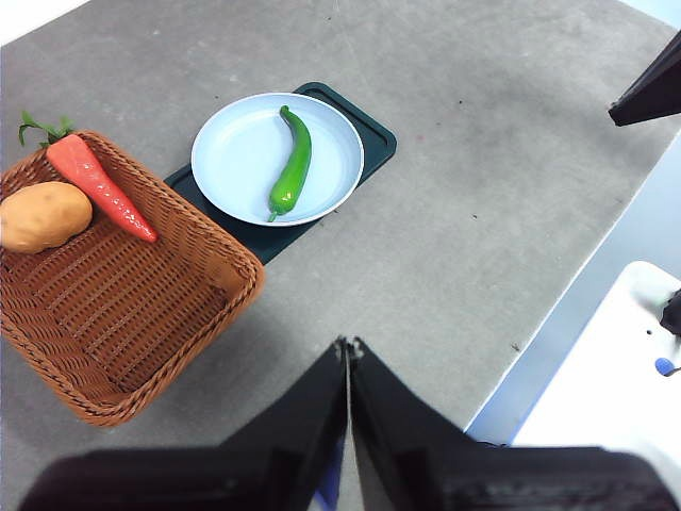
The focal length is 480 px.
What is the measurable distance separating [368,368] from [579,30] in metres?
0.826

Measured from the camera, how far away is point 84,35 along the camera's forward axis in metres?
0.694

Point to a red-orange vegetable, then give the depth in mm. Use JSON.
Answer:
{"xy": [98, 185], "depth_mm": 502}

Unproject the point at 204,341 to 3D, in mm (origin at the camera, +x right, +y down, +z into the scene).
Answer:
(-124, 74, 419)

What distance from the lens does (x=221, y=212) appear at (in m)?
0.556

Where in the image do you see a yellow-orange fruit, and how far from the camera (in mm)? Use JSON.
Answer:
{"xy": [43, 216], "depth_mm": 471}

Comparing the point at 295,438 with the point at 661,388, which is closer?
the point at 295,438

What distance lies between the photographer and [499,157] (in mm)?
622

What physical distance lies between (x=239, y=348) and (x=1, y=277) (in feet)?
0.799

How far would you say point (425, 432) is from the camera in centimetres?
8.2

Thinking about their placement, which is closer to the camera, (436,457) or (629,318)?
(436,457)

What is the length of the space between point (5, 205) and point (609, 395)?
24.16 inches

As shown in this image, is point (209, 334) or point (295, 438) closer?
point (295, 438)

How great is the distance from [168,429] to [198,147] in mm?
317

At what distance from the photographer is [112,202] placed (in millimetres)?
504

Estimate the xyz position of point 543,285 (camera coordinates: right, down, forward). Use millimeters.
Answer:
(214, 33, 534)

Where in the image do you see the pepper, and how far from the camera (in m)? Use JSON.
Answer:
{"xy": [292, 165], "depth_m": 0.569}

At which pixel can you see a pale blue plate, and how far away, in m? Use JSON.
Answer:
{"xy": [233, 161], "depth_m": 0.594}

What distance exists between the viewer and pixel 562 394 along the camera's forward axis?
0.471m

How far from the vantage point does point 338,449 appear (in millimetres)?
110

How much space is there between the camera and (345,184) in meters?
0.576

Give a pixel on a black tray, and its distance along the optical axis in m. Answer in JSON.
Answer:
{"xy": [376, 136], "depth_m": 0.626}
